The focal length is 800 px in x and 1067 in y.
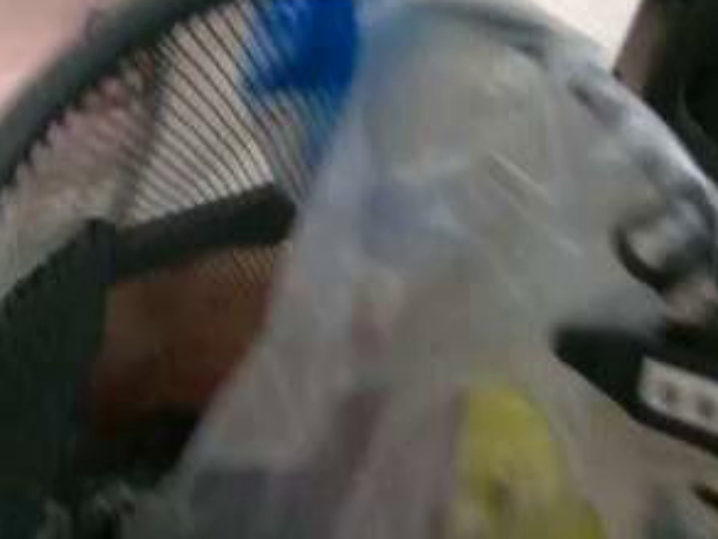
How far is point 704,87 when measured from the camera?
0.82 metres

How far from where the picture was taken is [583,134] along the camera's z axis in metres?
0.21

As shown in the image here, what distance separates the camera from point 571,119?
8.44 inches

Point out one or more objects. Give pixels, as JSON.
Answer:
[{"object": "bag", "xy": [500, 267]}]

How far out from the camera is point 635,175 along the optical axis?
21.3cm
